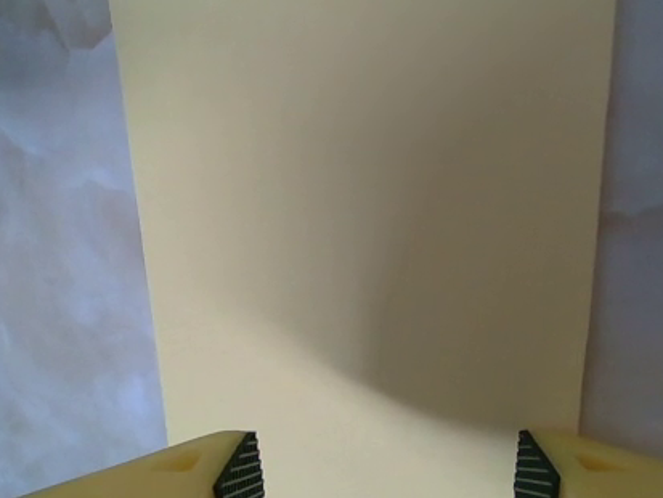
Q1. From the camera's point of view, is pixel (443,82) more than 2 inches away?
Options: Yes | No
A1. Yes

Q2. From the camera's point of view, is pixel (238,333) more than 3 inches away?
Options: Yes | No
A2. Yes

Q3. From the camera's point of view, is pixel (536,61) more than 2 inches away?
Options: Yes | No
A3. Yes

